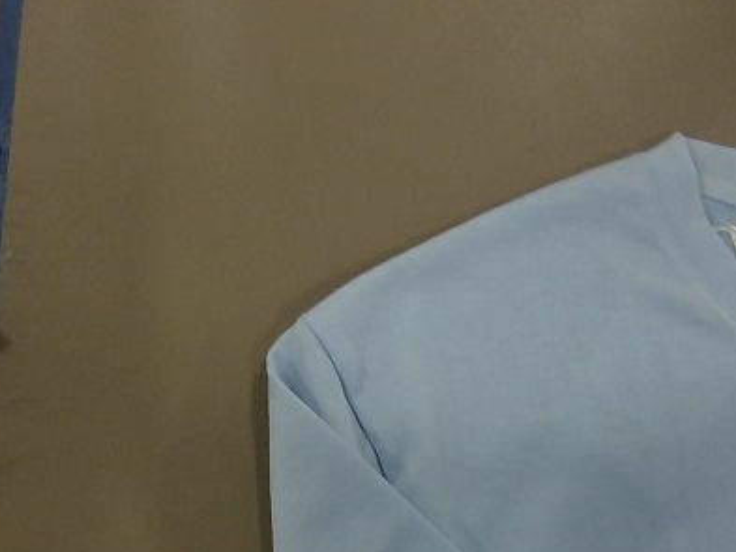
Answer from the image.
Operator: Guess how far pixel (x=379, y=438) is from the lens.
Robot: 30.7cm.
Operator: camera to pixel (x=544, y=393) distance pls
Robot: 31.8cm.
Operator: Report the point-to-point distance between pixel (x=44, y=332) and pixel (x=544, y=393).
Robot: 18.3cm.
